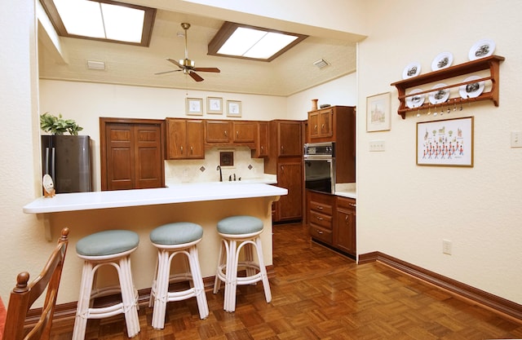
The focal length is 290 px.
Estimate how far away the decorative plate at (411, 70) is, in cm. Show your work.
Endpoints: (402, 74), (421, 68)
True span ~ 18.3 cm
Apparent span = sqrt((421 - 402)**2 + (74 - 68)**2) = 20 px
Distance from the camera = focal length * true span / apparent span = 290 * 18.3 / 20 = 265.4 cm
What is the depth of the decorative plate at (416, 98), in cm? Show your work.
Endpoints: (414, 89), (414, 108)
True span ~ 17.5 cm
Apparent span = 108 - 89 = 19 px
Distance from the camera = focal length * true span / apparent span = 290 * 17.5 / 19 = 267.1 cm
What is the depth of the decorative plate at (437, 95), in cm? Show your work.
Endpoints: (428, 94), (449, 94)
True span ~ 18.0 cm
Apparent span = 449 - 428 = 21 px
Distance from the camera = focal length * true span / apparent span = 290 * 18.0 / 21 = 248.6 cm
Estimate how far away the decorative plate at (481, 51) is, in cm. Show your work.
Endpoints: (468, 53), (495, 45)
True span ~ 21.5 cm
Apparent span = sqrt((495 - 468)**2 + (53 - 45)**2) = 28 px
Distance from the camera = focal length * true span / apparent span = 290 * 21.5 / 28 = 222.7 cm
